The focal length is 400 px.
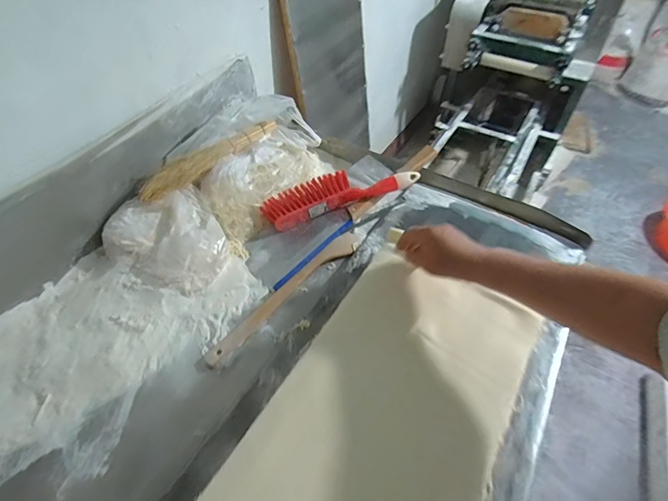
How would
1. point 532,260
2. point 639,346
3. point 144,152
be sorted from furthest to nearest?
1. point 144,152
2. point 532,260
3. point 639,346

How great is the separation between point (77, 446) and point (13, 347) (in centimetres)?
19.3

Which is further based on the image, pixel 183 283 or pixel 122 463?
pixel 183 283

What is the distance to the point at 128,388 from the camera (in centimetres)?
58.4

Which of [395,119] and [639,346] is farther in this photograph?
[395,119]

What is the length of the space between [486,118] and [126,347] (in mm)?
1972

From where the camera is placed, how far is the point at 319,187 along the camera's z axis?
78.4cm

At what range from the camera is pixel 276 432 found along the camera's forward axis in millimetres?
467

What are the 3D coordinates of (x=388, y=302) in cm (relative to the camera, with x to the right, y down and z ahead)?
(7.4, 7.2, 55.0)

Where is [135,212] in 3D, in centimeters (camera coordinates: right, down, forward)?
(-35.3, -6.8, 71.5)

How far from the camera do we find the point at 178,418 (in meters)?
0.560

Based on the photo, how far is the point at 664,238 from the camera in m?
1.668

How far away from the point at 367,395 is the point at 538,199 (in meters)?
1.679

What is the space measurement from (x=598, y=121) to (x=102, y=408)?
104.44 inches

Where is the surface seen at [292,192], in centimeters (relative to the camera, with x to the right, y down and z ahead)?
(-8.0, -11.1, 77.6)

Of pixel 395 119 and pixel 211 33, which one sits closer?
pixel 211 33

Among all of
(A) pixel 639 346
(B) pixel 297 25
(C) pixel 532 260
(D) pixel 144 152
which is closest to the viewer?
(A) pixel 639 346

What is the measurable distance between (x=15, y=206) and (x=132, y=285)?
0.201 metres

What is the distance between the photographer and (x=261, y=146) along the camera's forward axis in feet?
2.742

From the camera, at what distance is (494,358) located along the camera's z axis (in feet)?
1.730

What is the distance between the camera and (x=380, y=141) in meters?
1.989

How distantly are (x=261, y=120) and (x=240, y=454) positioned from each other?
0.634 metres

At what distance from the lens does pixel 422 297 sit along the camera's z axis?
56.8 centimetres
